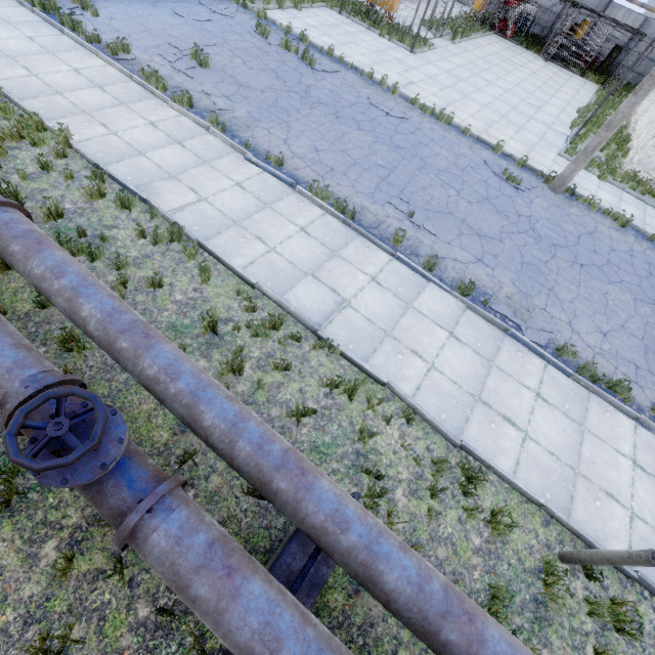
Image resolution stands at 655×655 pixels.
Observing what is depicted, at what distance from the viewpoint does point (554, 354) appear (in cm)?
719

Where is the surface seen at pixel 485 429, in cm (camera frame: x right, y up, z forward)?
(276, -178, 572)

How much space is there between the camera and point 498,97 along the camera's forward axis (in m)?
16.8

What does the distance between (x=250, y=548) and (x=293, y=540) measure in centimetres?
68

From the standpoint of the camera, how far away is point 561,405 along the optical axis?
6.43m

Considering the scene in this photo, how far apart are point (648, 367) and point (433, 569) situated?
7976mm

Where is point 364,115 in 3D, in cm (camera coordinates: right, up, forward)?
(134, 761, 1174)

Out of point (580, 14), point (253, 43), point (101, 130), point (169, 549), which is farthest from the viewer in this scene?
point (580, 14)

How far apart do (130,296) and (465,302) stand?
6.62 meters

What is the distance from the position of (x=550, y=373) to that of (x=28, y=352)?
8.56m

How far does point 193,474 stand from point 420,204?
859 cm

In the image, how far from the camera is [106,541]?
3715 millimetres

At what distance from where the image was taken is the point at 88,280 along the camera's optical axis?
4.07 meters

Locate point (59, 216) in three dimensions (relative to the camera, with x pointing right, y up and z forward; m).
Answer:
(-4.91, 2.04, 6.00)

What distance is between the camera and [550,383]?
6.68 meters

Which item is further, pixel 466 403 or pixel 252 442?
pixel 466 403

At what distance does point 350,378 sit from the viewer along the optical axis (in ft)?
18.5

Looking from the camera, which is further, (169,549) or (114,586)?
(114,586)

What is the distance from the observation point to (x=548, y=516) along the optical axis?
201 inches

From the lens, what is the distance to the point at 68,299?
3898 millimetres

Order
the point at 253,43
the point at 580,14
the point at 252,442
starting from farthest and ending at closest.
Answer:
the point at 580,14, the point at 253,43, the point at 252,442

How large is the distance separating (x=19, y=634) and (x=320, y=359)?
14.8 feet
